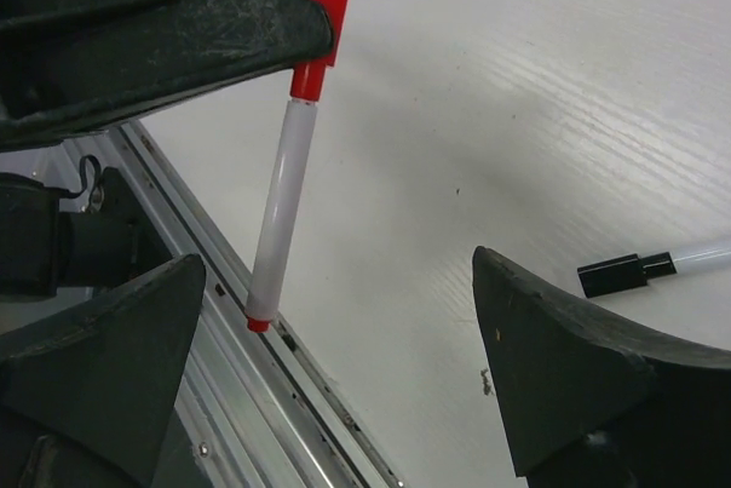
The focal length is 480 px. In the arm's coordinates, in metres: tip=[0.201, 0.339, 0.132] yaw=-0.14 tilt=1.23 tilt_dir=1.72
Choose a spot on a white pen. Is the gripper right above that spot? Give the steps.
White pen: pixel (281, 191)
Where the gripper would land: (479, 282)
Offset right in the image: about -0.002 m
Offset up in the image: about 0.018 m
Image right, in the arm's axes = (cos(yaw), sin(yaw)) = (cos(-0.14), sin(-0.14)) = (0.990, -0.140)
Image up, in the arm's axes = (-sin(yaw), cos(yaw)) = (0.140, 0.990)
Move = offset right * image right + offset up * image up = -0.002 * (0.990, -0.140) + 0.018 * (0.140, 0.990) = (0.001, 0.018) m
Goal = tip + move = (0.201, 0.339) + (0.001, 0.018) = (0.202, 0.357) m
Length of the move = sqrt(0.001^2 + 0.018^2) = 0.018 m
Lined up (within 0.02 m)? 0.018 < 0.02, so yes
